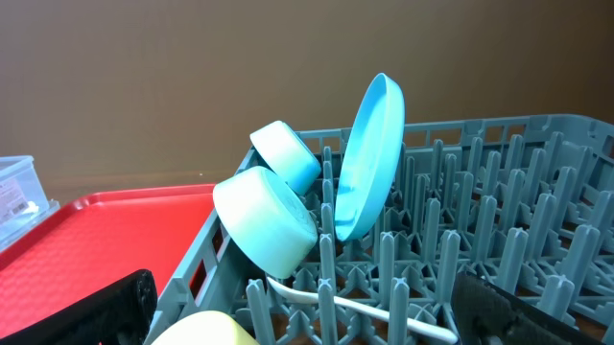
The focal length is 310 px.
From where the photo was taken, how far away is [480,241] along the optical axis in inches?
12.58

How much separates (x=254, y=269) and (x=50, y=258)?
0.302m

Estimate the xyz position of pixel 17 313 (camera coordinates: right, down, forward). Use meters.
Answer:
(-0.318, 0.158, 0.344)

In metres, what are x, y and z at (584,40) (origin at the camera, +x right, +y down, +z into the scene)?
(0.462, -0.216, 0.508)

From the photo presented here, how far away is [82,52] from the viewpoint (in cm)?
57.6

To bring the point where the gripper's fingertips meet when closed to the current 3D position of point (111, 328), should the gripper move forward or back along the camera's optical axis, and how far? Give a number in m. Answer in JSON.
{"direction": "back", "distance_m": 0.021}

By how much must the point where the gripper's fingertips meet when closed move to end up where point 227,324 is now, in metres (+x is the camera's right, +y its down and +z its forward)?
(-0.039, 0.044, 0.065)

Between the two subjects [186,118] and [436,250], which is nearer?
[436,250]

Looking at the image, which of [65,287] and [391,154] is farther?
[65,287]

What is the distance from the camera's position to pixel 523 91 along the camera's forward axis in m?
0.551

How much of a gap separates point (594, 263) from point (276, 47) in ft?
1.705

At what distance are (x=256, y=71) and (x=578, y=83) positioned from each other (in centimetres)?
56.8

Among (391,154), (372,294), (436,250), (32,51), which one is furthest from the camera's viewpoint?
(32,51)

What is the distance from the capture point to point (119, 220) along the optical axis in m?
0.500

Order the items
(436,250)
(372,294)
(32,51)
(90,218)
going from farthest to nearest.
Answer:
(32,51), (90,218), (436,250), (372,294)

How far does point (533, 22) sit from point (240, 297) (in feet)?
1.992

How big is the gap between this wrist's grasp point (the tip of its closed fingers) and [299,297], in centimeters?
19.5

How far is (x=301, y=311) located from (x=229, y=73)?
44.9 centimetres

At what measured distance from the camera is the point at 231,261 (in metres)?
0.326

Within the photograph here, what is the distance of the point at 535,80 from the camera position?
54.1 centimetres

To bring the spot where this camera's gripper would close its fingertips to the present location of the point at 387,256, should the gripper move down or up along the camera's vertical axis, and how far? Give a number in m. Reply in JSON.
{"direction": "down", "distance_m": 0.039}

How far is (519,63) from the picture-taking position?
0.532 metres

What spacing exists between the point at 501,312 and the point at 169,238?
446 mm

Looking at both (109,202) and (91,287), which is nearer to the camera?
(91,287)

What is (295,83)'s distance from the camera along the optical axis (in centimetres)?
57.3

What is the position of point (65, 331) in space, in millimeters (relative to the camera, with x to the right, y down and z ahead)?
(-46, 31, 60)

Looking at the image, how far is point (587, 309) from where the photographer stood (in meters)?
0.269
